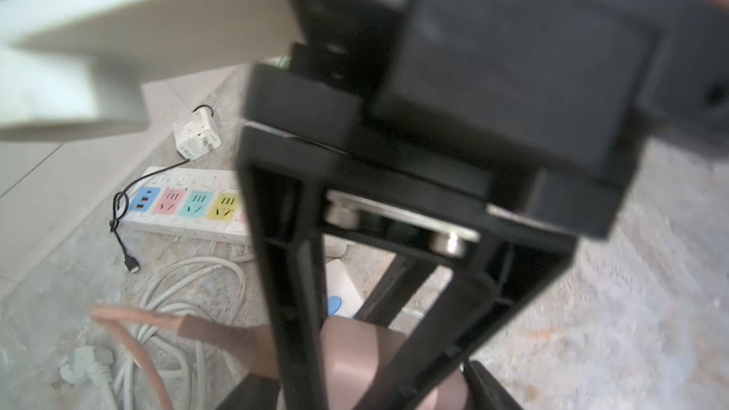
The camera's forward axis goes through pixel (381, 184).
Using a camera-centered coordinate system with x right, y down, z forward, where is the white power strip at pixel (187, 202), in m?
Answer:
(-0.219, -0.001, 0.352)
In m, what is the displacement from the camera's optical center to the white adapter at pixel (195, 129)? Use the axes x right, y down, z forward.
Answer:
(-0.252, -0.100, 0.424)
